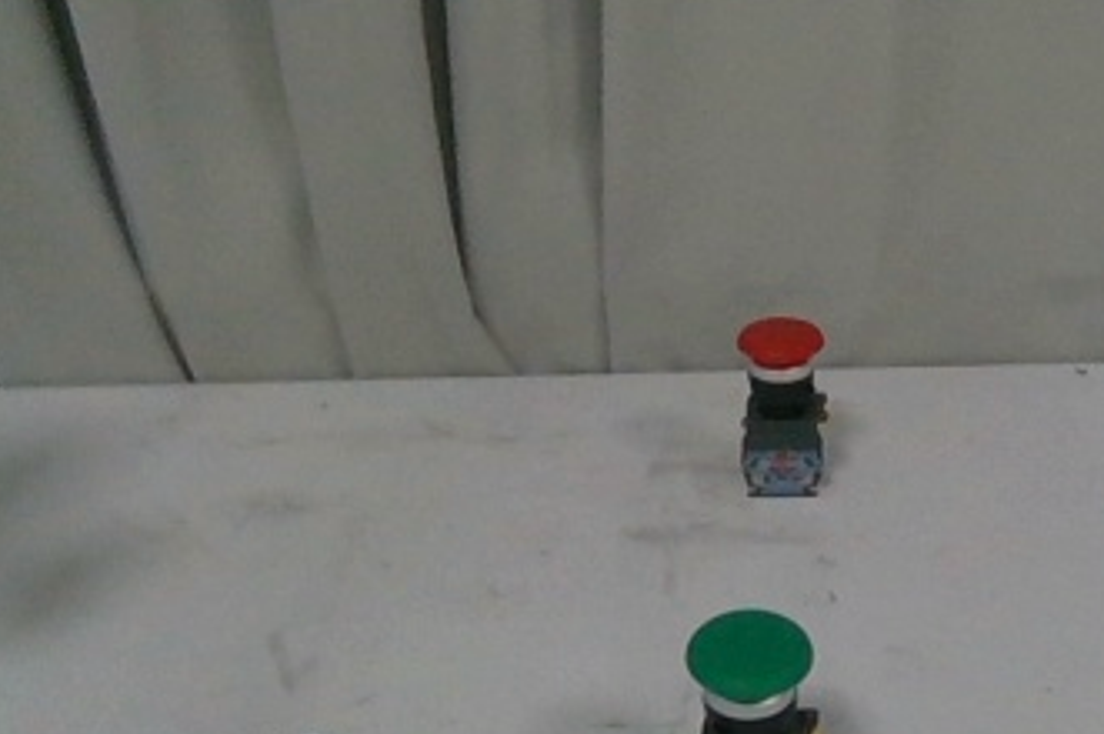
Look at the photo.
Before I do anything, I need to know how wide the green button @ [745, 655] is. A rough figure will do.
approx. 4cm

